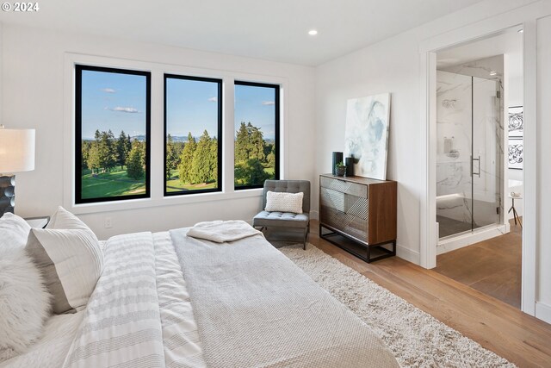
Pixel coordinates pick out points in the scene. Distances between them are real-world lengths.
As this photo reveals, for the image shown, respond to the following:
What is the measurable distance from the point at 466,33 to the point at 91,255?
3355 mm

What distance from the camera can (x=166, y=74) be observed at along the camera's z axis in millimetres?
3916

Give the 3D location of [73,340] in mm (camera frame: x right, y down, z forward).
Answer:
(-730, 567, 1072)

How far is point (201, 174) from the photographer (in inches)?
168

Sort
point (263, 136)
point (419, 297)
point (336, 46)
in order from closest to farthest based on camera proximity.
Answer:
point (419, 297), point (336, 46), point (263, 136)

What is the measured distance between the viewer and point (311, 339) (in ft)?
3.58

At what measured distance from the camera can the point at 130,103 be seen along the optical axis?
12.4 ft

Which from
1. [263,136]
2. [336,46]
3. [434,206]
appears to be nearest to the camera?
[434,206]

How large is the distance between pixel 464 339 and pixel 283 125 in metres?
3.45

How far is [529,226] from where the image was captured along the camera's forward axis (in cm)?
227

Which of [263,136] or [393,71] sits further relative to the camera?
[263,136]

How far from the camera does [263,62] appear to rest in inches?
170

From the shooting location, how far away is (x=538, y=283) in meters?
2.25

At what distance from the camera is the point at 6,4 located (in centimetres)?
262

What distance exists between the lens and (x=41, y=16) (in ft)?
9.36

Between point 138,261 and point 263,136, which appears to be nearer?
point 138,261

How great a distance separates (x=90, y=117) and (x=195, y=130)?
1.25m

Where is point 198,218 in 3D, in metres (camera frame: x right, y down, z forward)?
(-1.06, 0.47, 4.09)

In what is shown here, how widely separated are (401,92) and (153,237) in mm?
2940

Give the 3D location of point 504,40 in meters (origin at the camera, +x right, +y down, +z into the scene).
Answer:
(2.63, -1.64, 3.40)

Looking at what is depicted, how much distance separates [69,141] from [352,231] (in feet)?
11.1

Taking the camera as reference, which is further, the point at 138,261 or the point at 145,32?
the point at 145,32

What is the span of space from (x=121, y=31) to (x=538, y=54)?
3.83m
